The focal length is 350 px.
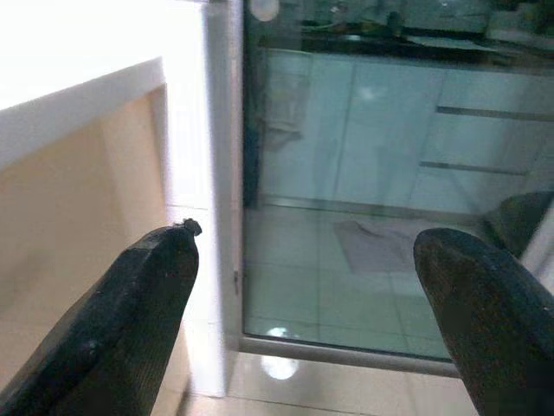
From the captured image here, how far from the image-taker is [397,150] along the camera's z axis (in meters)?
0.857

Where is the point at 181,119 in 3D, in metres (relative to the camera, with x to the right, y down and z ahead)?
(-0.127, -0.115, 0.460)

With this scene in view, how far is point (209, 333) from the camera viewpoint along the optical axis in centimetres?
73.6

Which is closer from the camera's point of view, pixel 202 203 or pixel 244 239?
pixel 202 203

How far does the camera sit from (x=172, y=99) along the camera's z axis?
446 millimetres

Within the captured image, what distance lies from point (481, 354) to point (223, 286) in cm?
63.4

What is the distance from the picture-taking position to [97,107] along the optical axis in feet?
1.043

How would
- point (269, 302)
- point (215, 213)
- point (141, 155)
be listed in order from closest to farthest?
point (141, 155), point (215, 213), point (269, 302)

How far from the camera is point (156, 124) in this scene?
0.457m

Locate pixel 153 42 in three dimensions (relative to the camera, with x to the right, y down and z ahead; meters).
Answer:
(-0.145, -0.191, 0.406)

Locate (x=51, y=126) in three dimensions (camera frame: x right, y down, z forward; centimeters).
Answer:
(-17.1, -6.1, 26.4)

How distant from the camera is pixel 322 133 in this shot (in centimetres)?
83.9

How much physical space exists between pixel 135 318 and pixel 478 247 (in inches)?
2.85

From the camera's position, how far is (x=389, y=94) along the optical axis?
0.832 m

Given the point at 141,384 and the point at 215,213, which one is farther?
the point at 215,213

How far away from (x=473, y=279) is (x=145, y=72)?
408 mm

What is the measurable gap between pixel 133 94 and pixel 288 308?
76.5cm

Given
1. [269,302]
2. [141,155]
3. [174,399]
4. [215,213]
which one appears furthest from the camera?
[269,302]

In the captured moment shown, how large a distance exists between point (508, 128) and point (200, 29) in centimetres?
76.4

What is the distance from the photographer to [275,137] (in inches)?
32.13

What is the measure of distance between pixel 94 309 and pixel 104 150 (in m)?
0.336

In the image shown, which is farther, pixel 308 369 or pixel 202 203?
pixel 308 369

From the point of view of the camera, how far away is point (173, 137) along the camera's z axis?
0.474m
